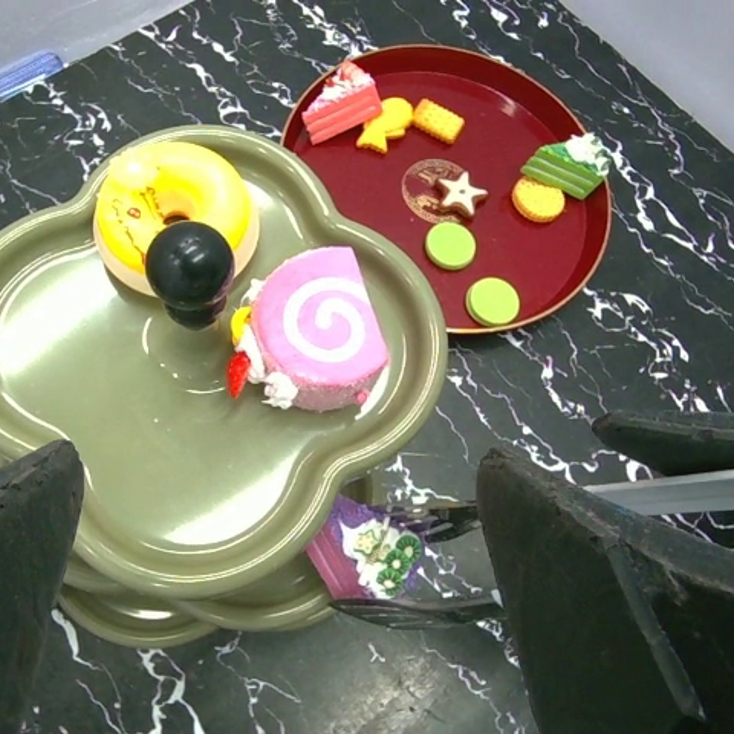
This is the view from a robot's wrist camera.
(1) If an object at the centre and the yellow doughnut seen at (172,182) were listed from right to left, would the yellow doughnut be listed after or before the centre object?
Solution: after
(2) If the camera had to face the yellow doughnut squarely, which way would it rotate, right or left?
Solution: left
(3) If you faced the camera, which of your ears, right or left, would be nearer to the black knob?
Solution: right
